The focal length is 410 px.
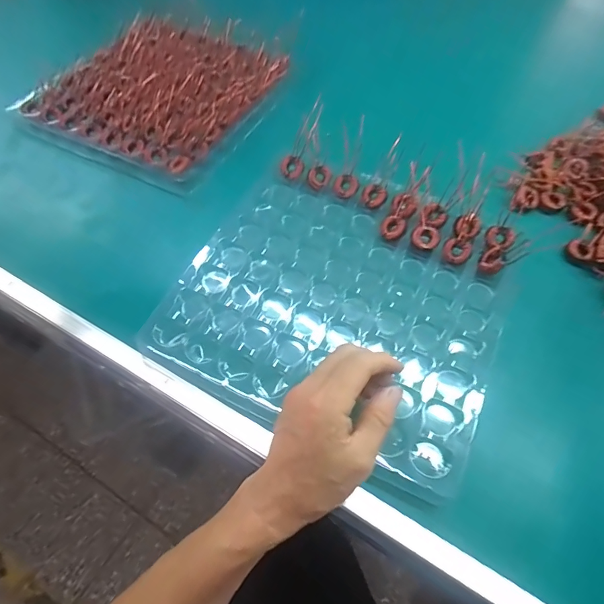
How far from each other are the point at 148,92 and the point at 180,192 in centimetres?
17.4

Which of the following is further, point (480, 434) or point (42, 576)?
point (42, 576)

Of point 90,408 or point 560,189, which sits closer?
point 560,189

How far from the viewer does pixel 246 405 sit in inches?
13.86

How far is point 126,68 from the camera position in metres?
0.568

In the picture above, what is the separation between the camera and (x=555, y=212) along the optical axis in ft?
1.516

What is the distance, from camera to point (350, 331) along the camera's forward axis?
0.375 m

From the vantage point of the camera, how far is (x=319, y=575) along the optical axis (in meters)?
0.525

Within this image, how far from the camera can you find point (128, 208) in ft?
1.502

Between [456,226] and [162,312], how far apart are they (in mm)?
302

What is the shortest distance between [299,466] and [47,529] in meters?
0.946

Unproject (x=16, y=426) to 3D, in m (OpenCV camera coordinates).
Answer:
(-0.726, 0.315, 1.045)

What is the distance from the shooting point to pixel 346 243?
43.1 centimetres

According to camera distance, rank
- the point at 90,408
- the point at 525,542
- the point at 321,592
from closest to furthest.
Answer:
the point at 525,542
the point at 321,592
the point at 90,408

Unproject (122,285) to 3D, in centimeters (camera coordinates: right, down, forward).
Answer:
(-21.0, -1.9, 48.1)

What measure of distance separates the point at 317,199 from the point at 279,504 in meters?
0.317

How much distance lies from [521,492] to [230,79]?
0.603m

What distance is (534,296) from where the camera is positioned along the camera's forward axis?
436mm

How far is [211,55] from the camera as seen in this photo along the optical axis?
1.975 feet

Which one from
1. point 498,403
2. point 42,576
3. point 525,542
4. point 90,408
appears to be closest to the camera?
point 525,542

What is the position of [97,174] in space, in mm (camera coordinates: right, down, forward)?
(-238, -149, 479)

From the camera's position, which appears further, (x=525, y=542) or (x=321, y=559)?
(x=321, y=559)

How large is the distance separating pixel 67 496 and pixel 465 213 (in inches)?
40.14
